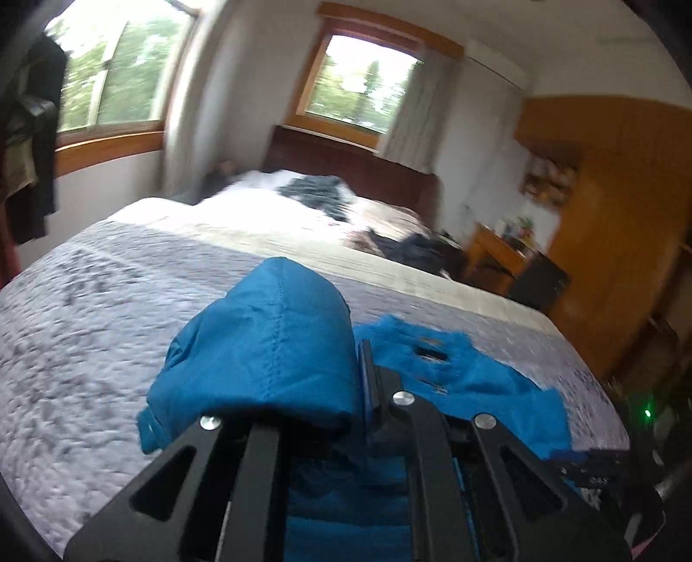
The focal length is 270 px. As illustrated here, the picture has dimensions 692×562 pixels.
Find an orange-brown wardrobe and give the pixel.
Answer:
(613,216)

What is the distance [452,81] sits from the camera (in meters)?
2.07

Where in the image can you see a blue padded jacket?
(475, 379)

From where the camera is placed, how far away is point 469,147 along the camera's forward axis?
2459 mm

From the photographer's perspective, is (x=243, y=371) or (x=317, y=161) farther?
(x=317, y=161)

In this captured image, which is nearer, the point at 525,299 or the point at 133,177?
the point at 133,177

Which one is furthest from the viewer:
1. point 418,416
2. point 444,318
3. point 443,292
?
point 443,292

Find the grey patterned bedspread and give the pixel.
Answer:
[108,310]

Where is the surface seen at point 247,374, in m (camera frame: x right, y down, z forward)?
(-0.031, 0.027, 0.074)

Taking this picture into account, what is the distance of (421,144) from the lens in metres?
2.38

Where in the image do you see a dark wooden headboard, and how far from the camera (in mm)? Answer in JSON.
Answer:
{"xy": [347, 155], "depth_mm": 2458}

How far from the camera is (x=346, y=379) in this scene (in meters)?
0.09

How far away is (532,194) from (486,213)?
665 mm

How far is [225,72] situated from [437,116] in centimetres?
223.6

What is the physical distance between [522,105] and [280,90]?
2.79 metres

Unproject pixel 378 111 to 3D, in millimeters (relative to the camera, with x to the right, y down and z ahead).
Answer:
(326, -1863, 2403)

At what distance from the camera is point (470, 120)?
7.512 feet

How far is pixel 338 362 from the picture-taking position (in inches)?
3.59

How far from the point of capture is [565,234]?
150.0 cm

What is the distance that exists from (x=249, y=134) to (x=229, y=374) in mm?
3106

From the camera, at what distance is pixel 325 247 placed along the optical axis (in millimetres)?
705
